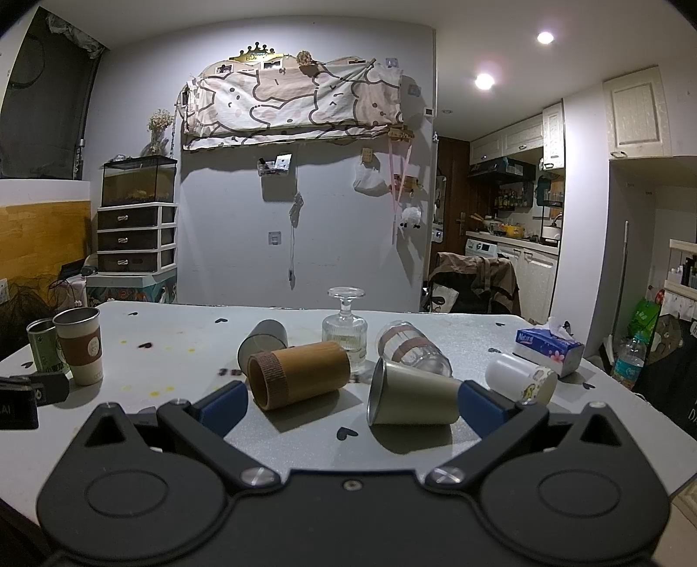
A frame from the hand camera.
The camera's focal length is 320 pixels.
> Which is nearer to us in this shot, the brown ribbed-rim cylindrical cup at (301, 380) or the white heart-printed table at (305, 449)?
the white heart-printed table
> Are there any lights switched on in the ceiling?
Yes, there are lights on in the ceiling.
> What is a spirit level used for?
A spirit level is used to check whether a surface is perfectly horizontal or vertical.
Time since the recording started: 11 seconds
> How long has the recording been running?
11 seconds
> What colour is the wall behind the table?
The wall is light grey.
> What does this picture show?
A black gripper faces a white table with several cups and containers lying on it, in a home with a kitchen in the background.
